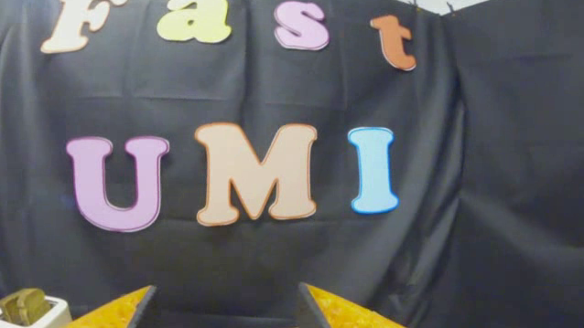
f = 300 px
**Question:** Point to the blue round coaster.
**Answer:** Not in this picture

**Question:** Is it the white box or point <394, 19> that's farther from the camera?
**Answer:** Point <394, 19>

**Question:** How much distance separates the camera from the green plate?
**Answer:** Not found

